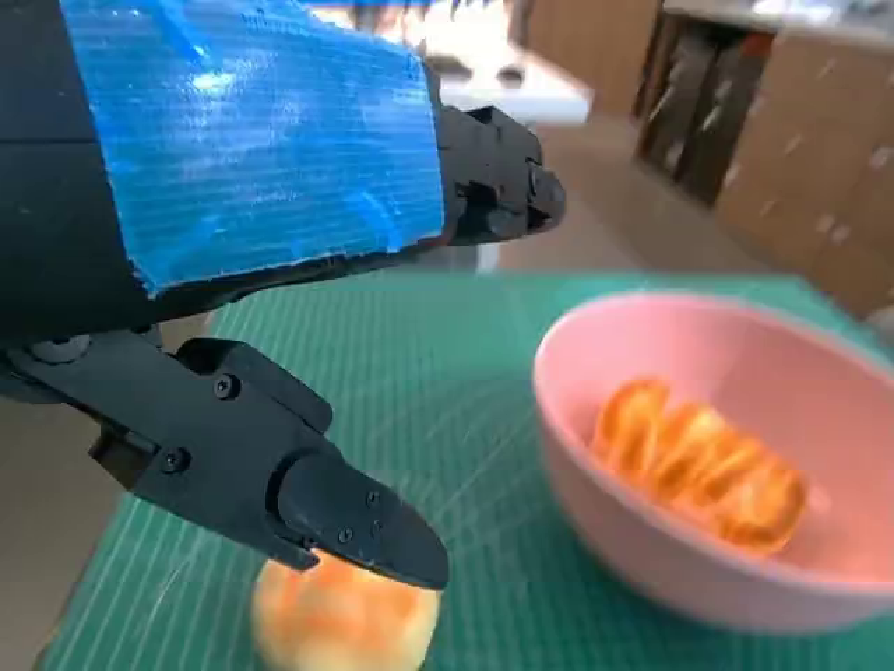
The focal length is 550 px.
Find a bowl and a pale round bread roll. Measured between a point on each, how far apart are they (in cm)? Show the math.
Bowl: pixel (792, 385), depth: about 31.1 cm
Pale round bread roll: pixel (337, 615), depth: about 20.8 cm
Difference across the image: about 25.3 cm
Depth difference = 31.1 - 20.8 = 10.3 cm
Straight-line distance = sqrt(difference across the image^2 + depth difference^2) = sqrt(25.3^2 + 10.3^2) = 27.3 cm
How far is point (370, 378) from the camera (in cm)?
39.5
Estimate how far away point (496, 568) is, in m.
0.279
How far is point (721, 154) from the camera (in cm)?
237.8
